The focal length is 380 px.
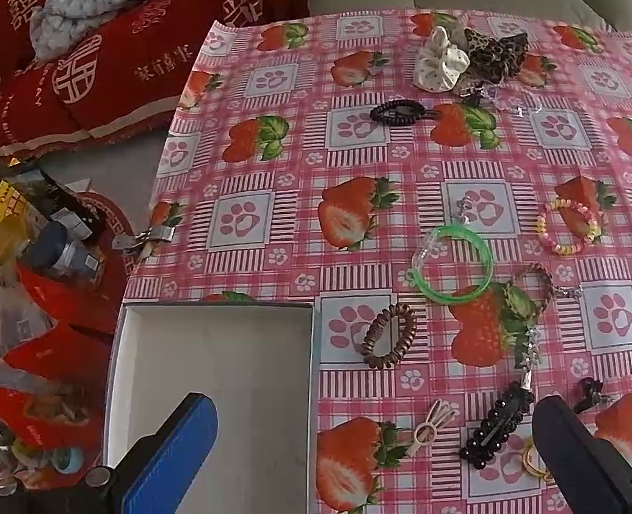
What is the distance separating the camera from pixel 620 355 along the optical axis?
26.0 centimetres

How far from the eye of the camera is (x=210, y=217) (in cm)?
42.6

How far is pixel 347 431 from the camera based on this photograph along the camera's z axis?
29.7 centimetres

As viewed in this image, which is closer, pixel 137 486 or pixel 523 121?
pixel 137 486

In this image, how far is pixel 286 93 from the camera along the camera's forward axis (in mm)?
497

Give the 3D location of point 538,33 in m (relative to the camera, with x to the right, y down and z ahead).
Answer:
(0.355, -0.393, 0.474)

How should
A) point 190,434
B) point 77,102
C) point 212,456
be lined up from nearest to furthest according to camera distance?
point 190,434 < point 212,456 < point 77,102

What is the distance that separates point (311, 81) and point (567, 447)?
0.53 meters

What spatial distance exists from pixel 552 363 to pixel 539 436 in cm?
24.0

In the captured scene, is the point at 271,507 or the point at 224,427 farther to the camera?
the point at 224,427

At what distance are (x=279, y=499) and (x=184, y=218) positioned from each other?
32.6 cm

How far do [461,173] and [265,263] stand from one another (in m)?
0.23

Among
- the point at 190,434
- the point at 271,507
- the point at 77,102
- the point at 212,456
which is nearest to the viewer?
the point at 190,434

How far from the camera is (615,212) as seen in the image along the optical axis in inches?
12.61

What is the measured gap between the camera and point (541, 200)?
348 mm

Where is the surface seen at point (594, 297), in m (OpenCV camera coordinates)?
(0.268, 0.035, 0.291)

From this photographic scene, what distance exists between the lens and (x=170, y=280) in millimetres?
406

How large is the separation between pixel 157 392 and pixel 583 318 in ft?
1.40

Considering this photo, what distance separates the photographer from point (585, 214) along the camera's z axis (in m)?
0.32

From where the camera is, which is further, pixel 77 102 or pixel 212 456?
pixel 77 102

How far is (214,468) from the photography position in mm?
298

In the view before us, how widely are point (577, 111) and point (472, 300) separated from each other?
1.052 feet

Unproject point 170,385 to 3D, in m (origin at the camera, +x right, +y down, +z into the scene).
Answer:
(-0.149, 0.123, 0.342)
